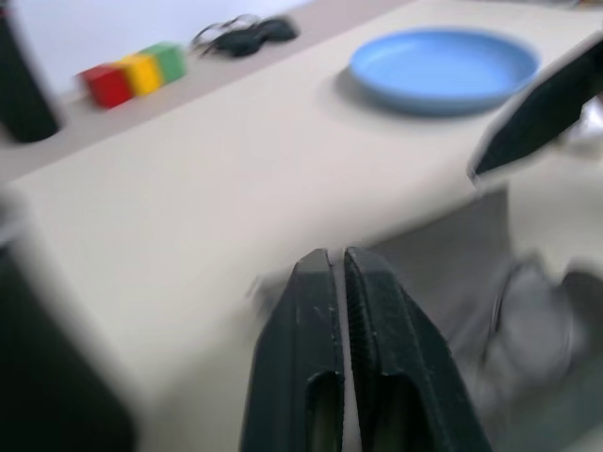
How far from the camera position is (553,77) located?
0.495ft

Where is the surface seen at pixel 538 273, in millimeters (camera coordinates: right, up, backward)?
(129, -26, -203)

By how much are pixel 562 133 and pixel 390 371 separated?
6.12 inches

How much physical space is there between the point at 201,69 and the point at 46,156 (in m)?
0.25

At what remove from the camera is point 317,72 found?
474 millimetres

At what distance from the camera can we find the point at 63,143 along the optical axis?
0.42 meters

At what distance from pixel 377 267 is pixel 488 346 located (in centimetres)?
13.2

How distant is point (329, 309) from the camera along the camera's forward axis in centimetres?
7.0

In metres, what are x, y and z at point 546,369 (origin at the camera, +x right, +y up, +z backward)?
(0.110, -0.065, -0.167)

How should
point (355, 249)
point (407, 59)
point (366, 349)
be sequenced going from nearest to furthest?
point (366, 349), point (355, 249), point (407, 59)

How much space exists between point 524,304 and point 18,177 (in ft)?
1.47

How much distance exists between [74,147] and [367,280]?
43.8cm

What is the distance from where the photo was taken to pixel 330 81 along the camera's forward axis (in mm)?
448

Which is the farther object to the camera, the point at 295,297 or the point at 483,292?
the point at 483,292

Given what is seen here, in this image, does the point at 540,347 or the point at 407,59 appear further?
the point at 407,59

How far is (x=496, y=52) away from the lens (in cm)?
42.6

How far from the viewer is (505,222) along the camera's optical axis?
0.24 m

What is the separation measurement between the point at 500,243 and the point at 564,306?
0.168ft

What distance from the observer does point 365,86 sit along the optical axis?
1.266ft

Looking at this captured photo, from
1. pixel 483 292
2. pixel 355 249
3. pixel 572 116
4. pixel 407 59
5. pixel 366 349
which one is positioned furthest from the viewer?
pixel 407 59

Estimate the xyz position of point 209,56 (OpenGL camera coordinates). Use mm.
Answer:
(-147, 269, -583)

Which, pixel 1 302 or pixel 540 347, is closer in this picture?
pixel 1 302

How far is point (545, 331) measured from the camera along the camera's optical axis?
180 millimetres
